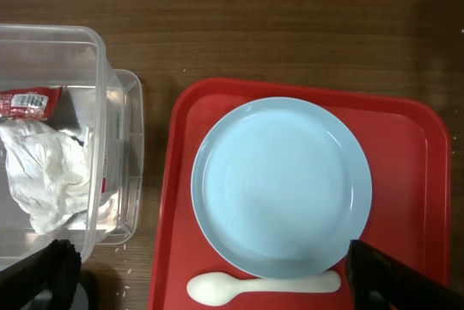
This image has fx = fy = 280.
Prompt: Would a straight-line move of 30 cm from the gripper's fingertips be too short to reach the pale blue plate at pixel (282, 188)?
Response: no

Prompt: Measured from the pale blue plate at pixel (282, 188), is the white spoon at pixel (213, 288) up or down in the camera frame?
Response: down

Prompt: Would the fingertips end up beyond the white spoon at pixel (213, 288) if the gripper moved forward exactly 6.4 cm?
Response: no

